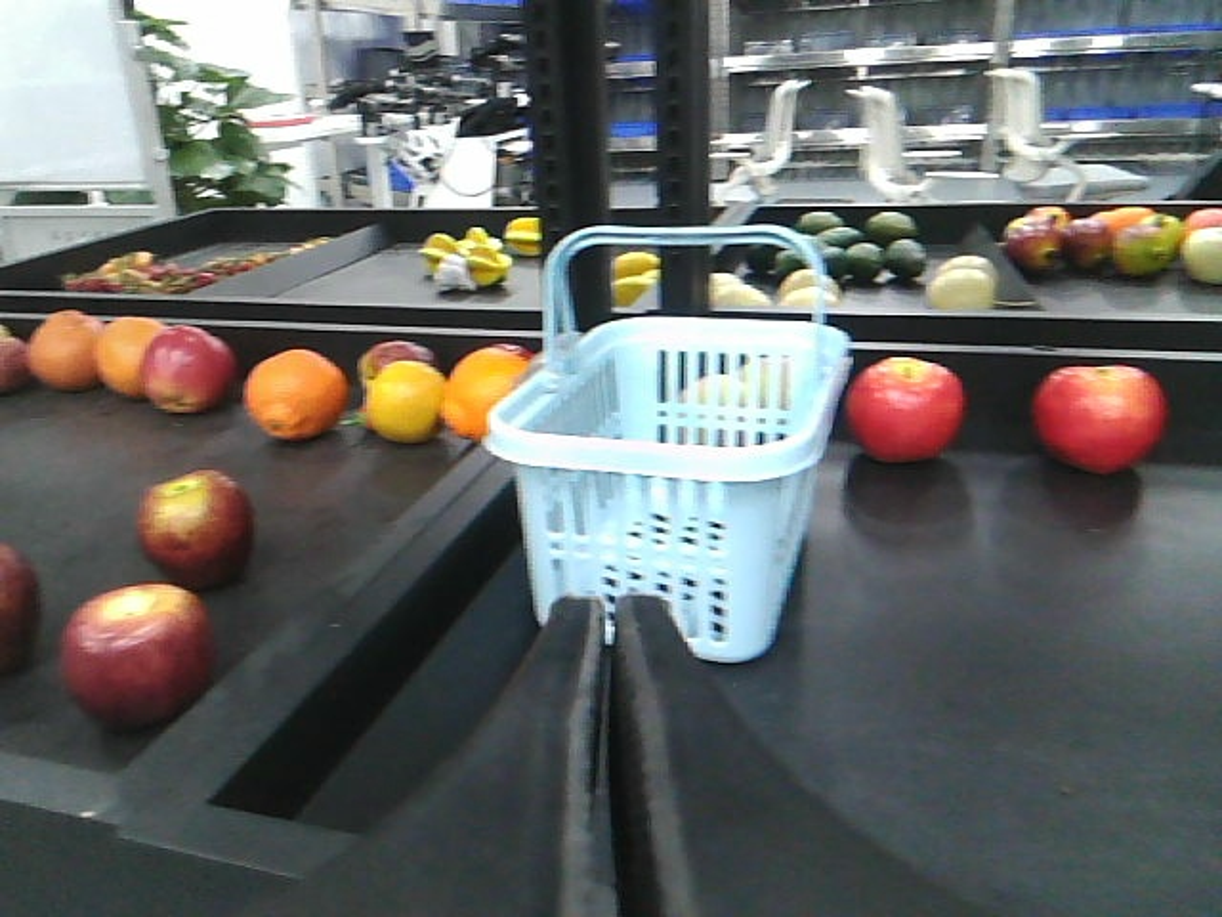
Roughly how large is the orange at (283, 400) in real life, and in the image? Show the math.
True size ~ 10.0 cm
Endpoints: (251, 417), (343, 371)
Apparent size = sqrt((343 - 251)**2 + (417 - 371)**2) = 103 px
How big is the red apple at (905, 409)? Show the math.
True size ~ 9.8 cm
Endpoints: (846, 409), (965, 409)
Apparent size = 965 - 846 = 119 px
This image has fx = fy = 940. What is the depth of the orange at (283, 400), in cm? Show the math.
Depth = focal length * true size / apparent size = 940 * 10.0 / 103 = 91.3 cm
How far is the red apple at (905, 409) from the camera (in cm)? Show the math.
Depth = focal length * true size / apparent size = 940 * 9.8 / 119 = 77.4 cm
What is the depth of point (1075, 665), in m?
0.554
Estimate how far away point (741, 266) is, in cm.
153.4
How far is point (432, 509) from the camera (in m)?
0.649
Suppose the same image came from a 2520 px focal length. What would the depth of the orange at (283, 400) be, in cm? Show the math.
Depth = focal length * true size / apparent size = 2520 * 10.0 / 103 = 244.7 cm
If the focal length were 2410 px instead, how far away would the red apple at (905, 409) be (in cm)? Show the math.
Depth = focal length * true size / apparent size = 2410 * 9.8 / 119 = 198.5 cm
